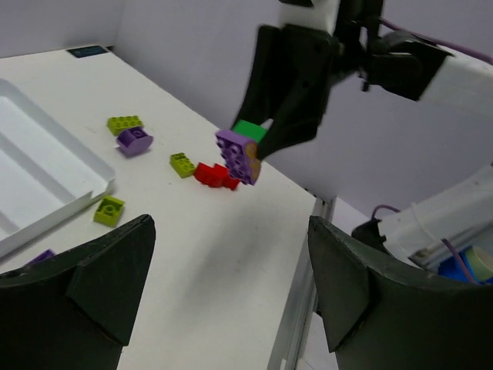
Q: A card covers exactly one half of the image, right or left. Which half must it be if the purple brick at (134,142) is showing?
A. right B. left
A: A.
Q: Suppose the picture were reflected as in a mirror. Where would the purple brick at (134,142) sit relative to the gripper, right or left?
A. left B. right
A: B.
